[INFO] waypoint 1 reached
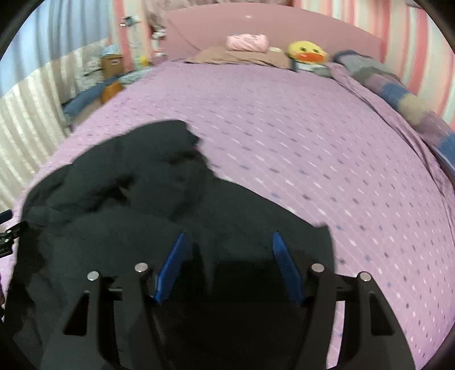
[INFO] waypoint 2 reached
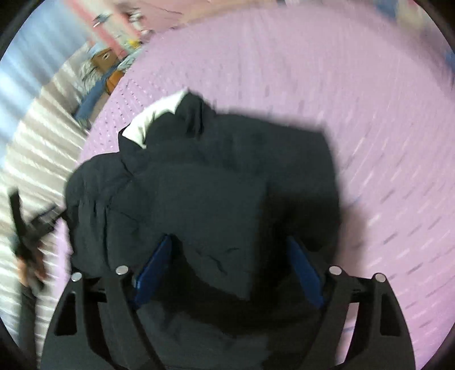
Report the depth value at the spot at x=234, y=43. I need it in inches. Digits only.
12.9

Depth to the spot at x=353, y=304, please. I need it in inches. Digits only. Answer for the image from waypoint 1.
2.0

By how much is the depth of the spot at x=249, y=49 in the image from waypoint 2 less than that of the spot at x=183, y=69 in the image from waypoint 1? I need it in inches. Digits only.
21.8

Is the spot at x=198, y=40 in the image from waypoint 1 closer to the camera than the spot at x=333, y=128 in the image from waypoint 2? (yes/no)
No.

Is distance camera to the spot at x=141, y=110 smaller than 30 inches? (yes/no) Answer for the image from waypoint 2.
Yes.

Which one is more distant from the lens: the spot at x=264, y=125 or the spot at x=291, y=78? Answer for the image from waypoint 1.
spot at x=291, y=78

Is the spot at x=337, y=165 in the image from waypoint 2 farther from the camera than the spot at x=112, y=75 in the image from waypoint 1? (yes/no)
No.

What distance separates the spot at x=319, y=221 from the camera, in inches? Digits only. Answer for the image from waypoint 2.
4.9

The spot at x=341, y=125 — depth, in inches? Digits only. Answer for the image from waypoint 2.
6.5

